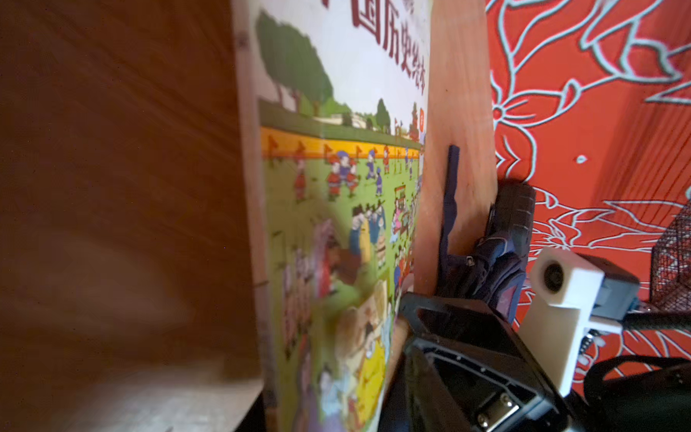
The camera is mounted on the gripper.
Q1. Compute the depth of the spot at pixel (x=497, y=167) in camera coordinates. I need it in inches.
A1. 22.0

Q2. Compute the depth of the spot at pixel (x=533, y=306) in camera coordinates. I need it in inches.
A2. 7.9

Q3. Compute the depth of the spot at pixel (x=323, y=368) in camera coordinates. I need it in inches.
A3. 4.0

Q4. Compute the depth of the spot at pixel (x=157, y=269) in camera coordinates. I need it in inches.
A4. 3.2

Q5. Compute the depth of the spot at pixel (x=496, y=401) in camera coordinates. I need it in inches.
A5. 6.6

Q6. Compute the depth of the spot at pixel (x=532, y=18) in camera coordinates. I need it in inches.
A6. 12.9

